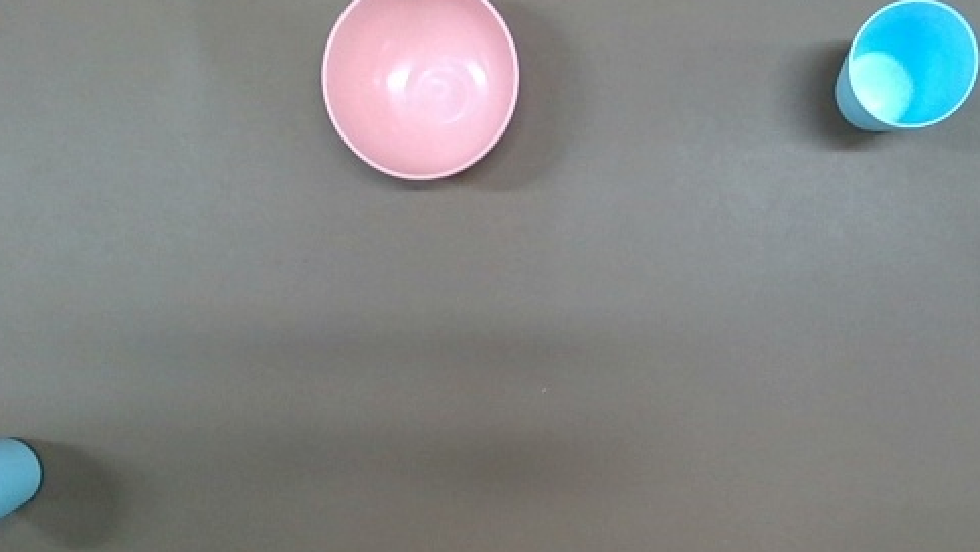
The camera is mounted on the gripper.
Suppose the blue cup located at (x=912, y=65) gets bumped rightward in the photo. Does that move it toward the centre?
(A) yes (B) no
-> (B)
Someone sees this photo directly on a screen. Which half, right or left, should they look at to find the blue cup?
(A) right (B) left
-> (A)
